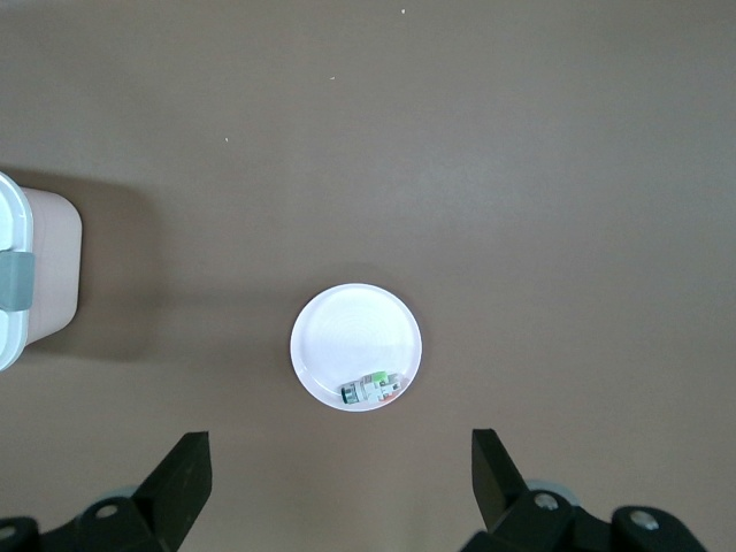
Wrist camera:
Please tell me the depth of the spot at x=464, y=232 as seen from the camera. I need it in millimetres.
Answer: 624 millimetres
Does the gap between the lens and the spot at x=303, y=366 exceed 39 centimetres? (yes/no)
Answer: Yes
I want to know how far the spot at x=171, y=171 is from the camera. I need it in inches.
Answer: 24.3 inches
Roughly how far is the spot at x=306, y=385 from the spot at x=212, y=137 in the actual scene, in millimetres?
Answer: 370 millimetres
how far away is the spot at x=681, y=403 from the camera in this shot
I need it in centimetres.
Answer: 64.8 centimetres
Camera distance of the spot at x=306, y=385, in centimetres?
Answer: 63.0 centimetres
